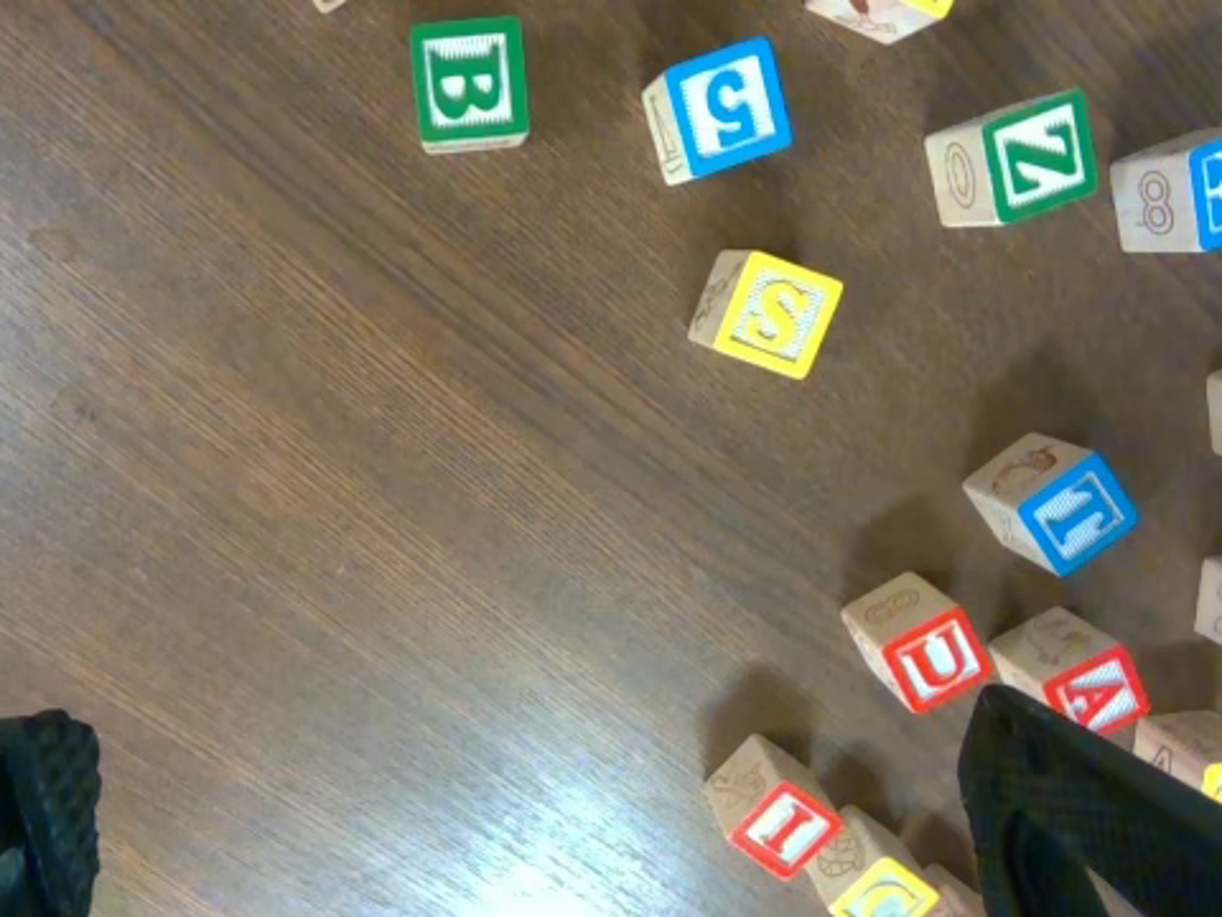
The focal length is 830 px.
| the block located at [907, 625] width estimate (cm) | 3 |
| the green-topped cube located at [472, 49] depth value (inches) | 9 |
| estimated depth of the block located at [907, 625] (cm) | 27 |
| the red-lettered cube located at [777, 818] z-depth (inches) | 11 |
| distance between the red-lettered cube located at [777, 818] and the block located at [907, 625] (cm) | 8 |
